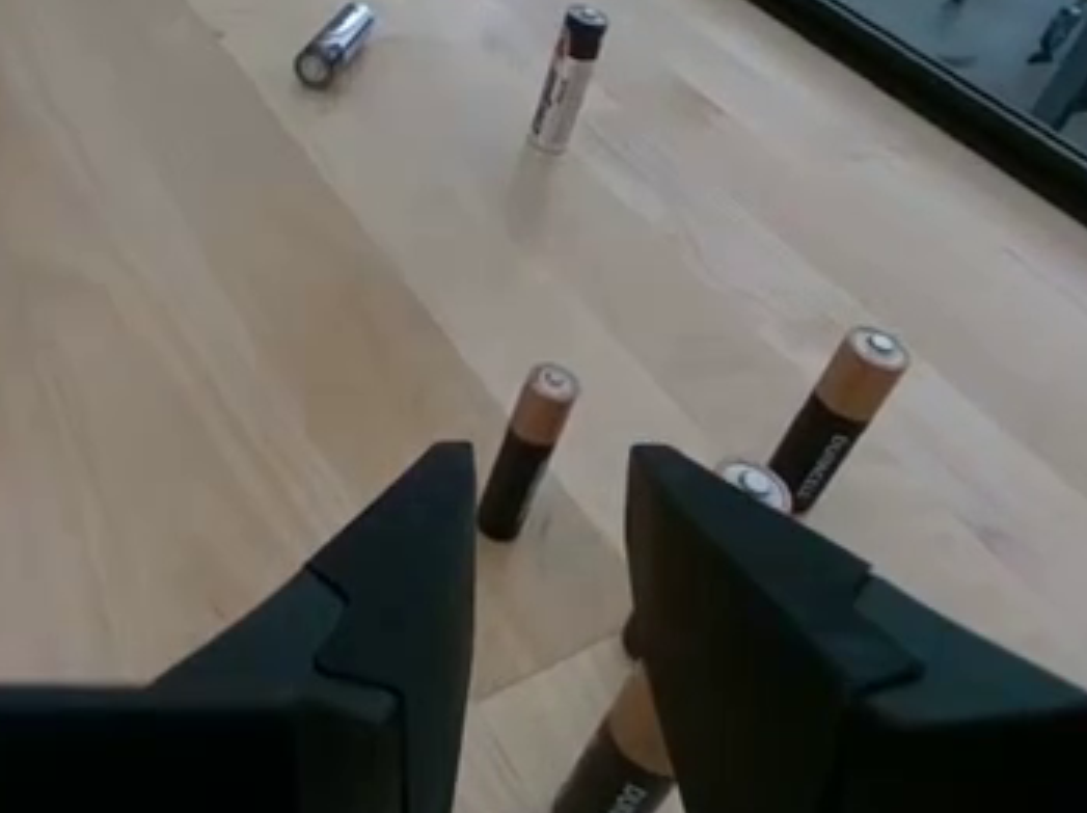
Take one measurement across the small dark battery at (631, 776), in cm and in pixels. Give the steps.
Physical size ≈ 1.3 cm
Opposite edges: (587, 749), (664, 796)
Apparent size = √((664 − 587)² + (796 − 749)²) = 90 px
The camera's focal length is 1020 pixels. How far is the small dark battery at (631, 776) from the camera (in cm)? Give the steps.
Distance from the camera = focal length × physical size ÷ apparent size = 1020 × 1.3 ÷ 90 = 14.7 cm
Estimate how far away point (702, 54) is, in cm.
44.0
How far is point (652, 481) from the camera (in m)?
0.095
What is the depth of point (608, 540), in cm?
21.4
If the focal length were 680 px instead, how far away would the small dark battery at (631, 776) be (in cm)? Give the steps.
Distance from the camera = focal length × physical size ÷ apparent size = 680 × 1.3 ÷ 90 = 9.8 cm
